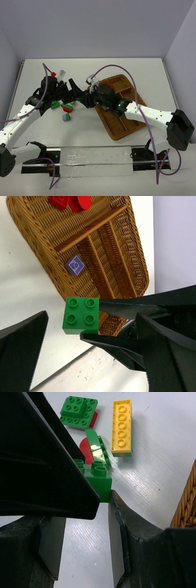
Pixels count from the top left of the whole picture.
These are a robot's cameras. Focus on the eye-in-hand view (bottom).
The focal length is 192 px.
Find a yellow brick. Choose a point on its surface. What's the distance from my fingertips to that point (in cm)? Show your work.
Where the fingertips would meet: pixel (87, 494), depth ≈ 14.9 cm
Yellow brick: pixel (121, 427), depth ≈ 31.7 cm
Forward = object depth - fingertip depth = 31.7 - 14.9 = 16.8 cm
Right of the fingertips ≈ 5.0 cm
Down from the fingertips ≈ -9.0 cm
Distance = √(forward² + right² + down²) = √(16.8² + 5.0² + (-9.0)²) = 19.7 cm
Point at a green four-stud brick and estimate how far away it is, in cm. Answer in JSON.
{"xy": [99, 482], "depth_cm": 13.4}
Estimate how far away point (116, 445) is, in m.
0.316
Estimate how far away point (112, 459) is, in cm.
35.9
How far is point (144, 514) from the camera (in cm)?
31.5
